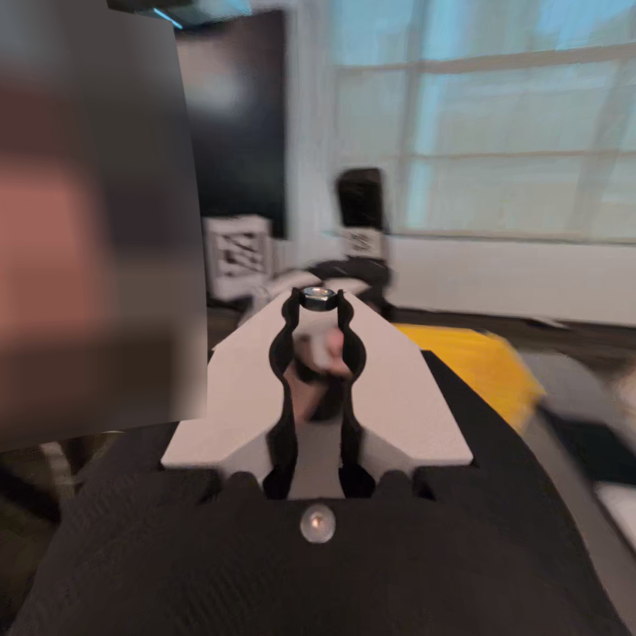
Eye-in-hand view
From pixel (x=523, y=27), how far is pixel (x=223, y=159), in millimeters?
2519mm.
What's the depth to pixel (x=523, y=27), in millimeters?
2182mm.
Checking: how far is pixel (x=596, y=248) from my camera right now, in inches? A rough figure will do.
100in.
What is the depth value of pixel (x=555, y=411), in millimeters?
578mm.
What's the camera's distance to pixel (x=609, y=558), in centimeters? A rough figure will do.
35cm.
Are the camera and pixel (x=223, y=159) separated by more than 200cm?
No.
